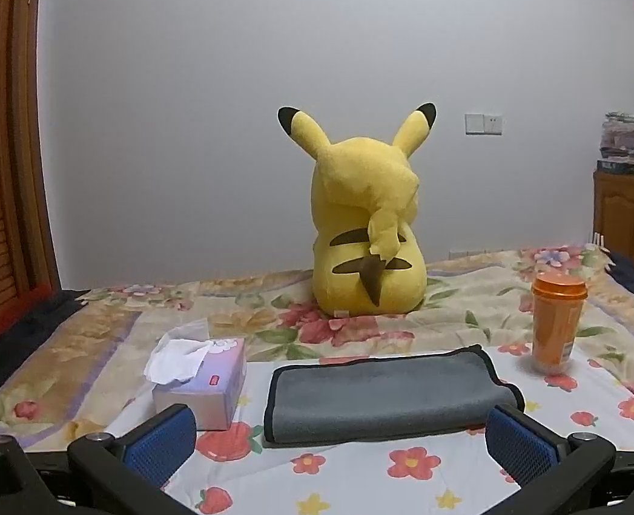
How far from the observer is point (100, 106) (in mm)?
1754

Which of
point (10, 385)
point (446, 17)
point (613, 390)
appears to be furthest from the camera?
point (446, 17)

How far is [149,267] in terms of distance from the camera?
1.928 m

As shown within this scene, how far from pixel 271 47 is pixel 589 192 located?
159.4 cm

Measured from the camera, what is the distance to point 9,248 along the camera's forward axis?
0.849 m

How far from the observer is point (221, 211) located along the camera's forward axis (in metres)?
1.880

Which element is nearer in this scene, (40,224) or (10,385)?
(10,385)

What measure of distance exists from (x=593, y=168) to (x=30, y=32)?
2.712 m

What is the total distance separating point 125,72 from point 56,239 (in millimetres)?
831

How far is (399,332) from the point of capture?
0.791m

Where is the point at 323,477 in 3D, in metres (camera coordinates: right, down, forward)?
(0.004, 0.215, 0.407)

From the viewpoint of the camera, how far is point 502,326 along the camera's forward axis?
2.583 feet

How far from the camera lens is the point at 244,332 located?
2.860 ft

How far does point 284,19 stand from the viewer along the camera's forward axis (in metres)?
1.705

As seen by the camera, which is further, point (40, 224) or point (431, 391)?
point (40, 224)

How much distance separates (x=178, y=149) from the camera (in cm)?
181.4

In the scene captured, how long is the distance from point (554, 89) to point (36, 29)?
2.415 metres

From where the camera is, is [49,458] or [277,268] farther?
[277,268]

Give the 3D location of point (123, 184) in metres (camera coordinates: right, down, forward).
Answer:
(-0.850, -0.335, 1.838)

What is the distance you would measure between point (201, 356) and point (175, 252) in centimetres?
144.4

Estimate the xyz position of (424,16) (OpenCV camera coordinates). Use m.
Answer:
(0.440, -1.056, 1.711)

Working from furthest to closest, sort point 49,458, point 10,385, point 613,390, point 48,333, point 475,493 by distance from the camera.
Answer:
point 48,333, point 10,385, point 613,390, point 475,493, point 49,458

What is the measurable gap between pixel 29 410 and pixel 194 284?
651 millimetres
